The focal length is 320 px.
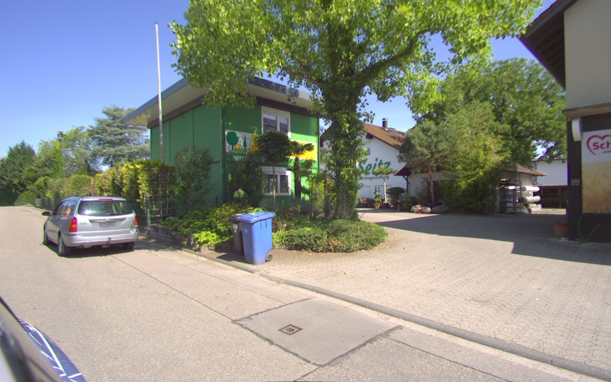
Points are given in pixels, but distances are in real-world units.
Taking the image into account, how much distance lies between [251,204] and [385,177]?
60.4 ft

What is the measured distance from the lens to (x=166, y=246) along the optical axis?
10.1 meters

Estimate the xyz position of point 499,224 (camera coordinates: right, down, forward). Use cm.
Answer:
(931, 156, 1487)

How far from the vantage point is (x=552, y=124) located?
2545cm

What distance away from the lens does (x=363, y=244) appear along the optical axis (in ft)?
27.2

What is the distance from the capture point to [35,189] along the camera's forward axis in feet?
167

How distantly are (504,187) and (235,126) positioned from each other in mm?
19300

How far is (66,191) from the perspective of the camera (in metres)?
25.3

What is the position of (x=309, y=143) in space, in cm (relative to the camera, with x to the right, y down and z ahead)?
(47, -246, 1716)

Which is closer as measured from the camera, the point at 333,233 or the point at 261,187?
the point at 333,233

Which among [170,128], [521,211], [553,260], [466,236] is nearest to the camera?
[553,260]

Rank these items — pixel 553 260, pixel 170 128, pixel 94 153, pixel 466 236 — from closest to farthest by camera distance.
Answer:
pixel 553 260, pixel 466 236, pixel 170 128, pixel 94 153

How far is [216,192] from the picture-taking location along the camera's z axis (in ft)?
45.4

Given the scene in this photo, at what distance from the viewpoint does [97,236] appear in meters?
7.06

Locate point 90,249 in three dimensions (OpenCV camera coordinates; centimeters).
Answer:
(-457, 125, 690)

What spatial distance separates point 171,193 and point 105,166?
52.2 metres

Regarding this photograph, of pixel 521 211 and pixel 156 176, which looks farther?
pixel 521 211

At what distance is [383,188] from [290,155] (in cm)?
2048

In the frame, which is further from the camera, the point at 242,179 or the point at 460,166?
the point at 460,166

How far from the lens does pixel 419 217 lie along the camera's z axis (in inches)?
755

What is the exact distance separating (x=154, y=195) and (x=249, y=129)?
502 cm

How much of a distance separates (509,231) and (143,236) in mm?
12990

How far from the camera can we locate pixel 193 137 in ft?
51.1
